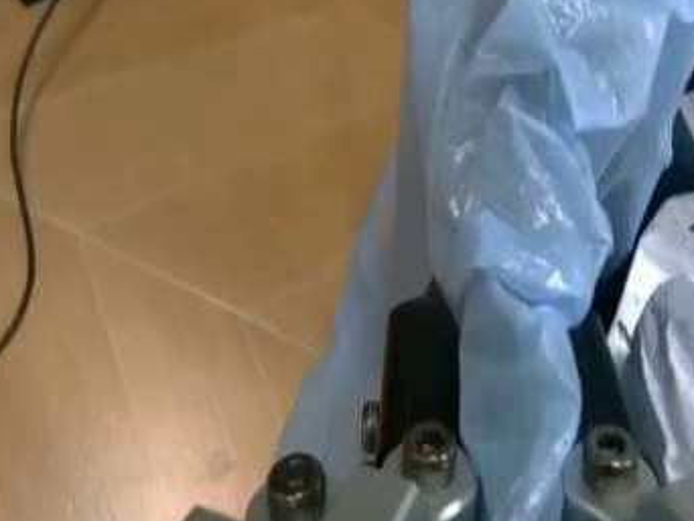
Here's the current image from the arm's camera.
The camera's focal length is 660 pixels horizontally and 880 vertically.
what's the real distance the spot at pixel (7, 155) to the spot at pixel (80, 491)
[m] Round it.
approx. 0.30 m
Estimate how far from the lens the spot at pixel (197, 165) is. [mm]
approx. 842 mm
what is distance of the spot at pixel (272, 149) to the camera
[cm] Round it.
approx. 87 cm
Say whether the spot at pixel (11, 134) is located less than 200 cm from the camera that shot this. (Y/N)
Y
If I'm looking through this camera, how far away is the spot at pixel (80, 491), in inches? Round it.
approx. 28 in
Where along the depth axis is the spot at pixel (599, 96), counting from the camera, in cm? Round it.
approx. 10 cm
